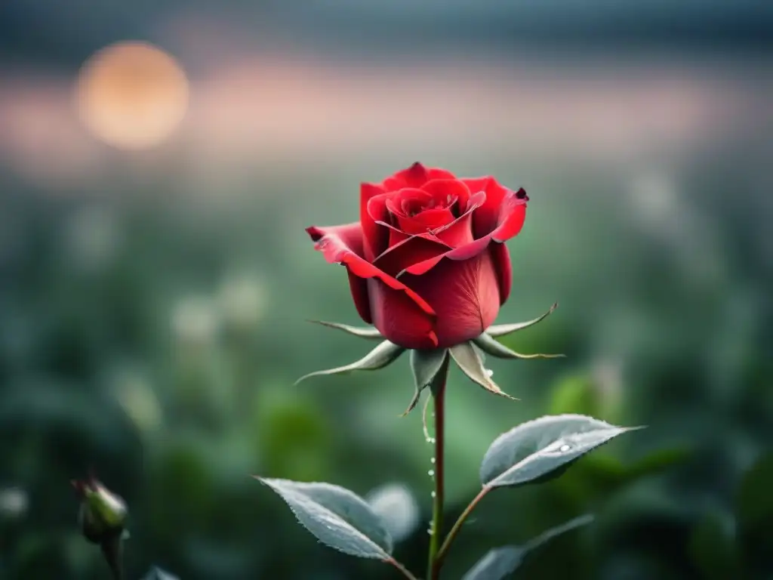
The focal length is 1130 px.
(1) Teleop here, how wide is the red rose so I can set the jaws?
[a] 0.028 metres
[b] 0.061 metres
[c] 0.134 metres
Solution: [b]
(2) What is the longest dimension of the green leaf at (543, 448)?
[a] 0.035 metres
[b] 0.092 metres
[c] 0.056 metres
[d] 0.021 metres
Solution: [c]
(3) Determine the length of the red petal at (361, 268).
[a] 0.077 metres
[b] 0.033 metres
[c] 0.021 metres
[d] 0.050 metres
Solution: [d]
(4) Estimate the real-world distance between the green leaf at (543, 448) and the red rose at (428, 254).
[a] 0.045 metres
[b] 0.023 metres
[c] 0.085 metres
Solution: [c]
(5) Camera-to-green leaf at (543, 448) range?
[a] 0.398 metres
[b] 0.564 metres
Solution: [a]
